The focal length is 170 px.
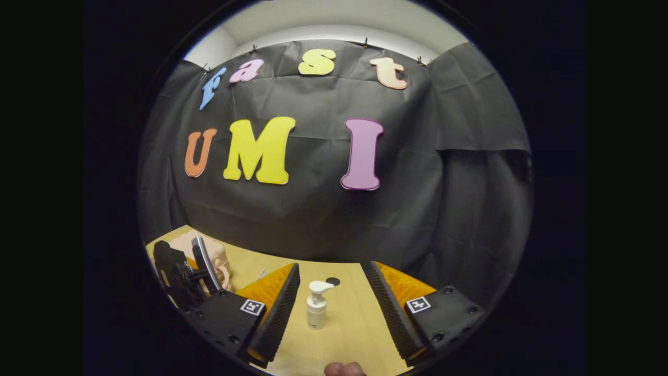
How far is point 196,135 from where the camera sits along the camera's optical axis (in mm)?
702

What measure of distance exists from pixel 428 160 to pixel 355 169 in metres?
0.39

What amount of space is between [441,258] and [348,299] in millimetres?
551

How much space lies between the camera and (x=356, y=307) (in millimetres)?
454

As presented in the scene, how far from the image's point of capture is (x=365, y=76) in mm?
631

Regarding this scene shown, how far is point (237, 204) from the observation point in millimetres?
737

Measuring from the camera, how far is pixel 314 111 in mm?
657

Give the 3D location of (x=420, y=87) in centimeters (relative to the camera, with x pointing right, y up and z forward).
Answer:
(50.6, 74.1, 64.1)

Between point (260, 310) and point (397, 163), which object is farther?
point (397, 163)

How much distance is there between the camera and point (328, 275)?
25.58 inches

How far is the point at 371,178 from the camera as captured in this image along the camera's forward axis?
0.70 m

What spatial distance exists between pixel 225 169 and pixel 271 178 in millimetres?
269

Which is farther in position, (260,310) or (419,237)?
(419,237)

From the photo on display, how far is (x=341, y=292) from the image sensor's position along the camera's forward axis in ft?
1.76

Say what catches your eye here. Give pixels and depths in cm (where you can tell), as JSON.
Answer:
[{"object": "black cloth wall", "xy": [323, 209], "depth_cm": 72.9}, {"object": "suitcase", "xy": [211, 246]}, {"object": "pump bottle", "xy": [317, 305], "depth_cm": 31.7}]

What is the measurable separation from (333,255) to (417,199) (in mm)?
500

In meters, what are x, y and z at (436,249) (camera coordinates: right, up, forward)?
(0.560, -0.269, 0.745)
